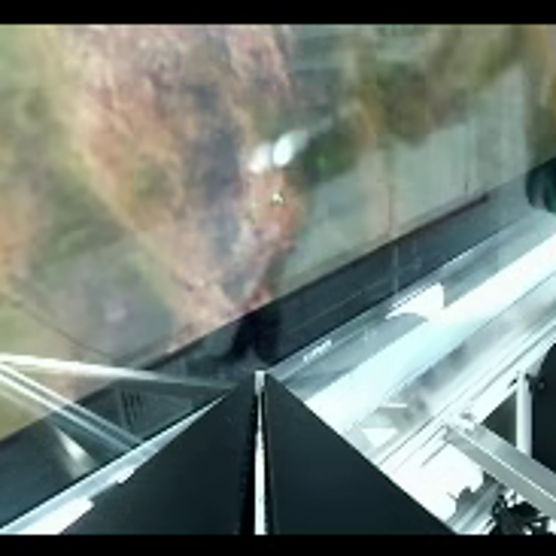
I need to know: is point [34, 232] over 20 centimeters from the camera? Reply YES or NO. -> YES.
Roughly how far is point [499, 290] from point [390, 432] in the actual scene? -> About 18.3 centimeters.
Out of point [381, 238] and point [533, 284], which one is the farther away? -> Point [533, 284].
